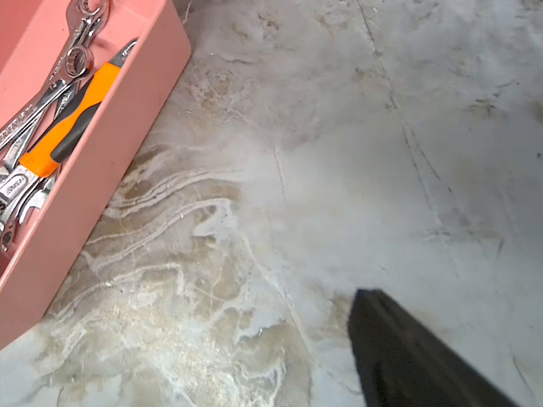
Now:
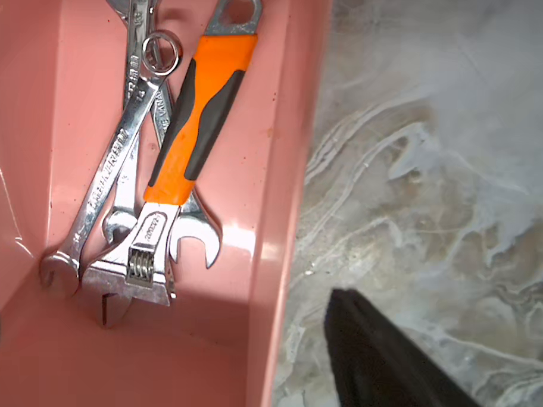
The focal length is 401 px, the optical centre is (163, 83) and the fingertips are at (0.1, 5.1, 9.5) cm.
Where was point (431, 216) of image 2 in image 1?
[210, 280]
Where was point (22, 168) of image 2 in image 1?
out of view
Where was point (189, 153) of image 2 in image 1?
[60, 140]
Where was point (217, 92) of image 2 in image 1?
[97, 103]
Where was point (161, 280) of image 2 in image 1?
[0, 228]
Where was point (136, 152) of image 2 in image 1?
[34, 125]
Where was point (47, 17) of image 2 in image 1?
[25, 10]
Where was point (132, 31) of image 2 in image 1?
[70, 40]
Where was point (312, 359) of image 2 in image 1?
[80, 362]
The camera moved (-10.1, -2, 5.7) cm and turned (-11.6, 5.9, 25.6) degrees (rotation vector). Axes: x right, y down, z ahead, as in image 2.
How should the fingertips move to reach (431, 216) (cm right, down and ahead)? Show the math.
In image 1: (210, 280)
Lens distortion: small
Without the rotation = (210, 280) rotated by (11.6, -5.9, -25.6) degrees = (225, 161)
Parallax in x = 225 - 431 = -206 px
Pixels from centre = 225 - 163 = 62 px
Depth = (focal length · move right - pixels from centre · move ahead) / parallax = (401 · (-10.1) - 62 · 5.7) / (-206) = (-4050.1 - 353.4) / (-206) = -4403.5 / (-206) = 21.4 cm
Right of the camera ≈ 14.3 cm
Down from the camera ≈ 6.6 cm
Offset = (right, down, depth) - fingertips = (14.3, 6.6, 21.4) - (0.1, 5.1, 9.5) = (14.2, 1.5, 11.9) cm
Between the fingers? no
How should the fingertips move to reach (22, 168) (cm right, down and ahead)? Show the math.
In image 1: out of view, so can't triangulate
Estimated depth ≈ 23.2 cm
Right of the camera ≈ -8.2 cm
Down from the camera ≈ 4.6 cm
Offset = (right, down, depth) - fingertips = (-8.2, 4.6, 23.2) - (0.1, 5.1, 9.5) = (-8.3, -0.5, 13.7) cm
Between the fingers? no
